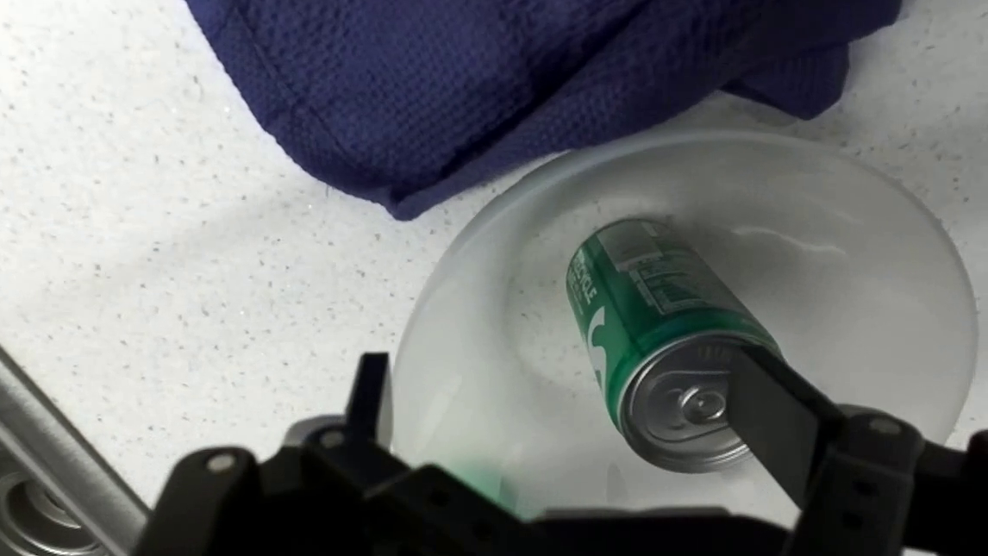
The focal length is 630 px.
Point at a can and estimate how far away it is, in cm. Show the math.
Pixel: (667, 324)
Edge pixels: (605, 403), (730, 291)
Span in pixels = sqrt((730 - 605)^2 + (403 - 291)^2) = 168 px
True span: about 5.6 cm
Distance from the camera = focal length * true span / span in pixels = 630 * 5.6 / 168 = 21.0 cm
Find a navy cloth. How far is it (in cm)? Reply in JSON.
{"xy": [411, 93], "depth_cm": 24.0}
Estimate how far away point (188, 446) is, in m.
0.349
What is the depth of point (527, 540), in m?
0.079
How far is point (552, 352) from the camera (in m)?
0.315
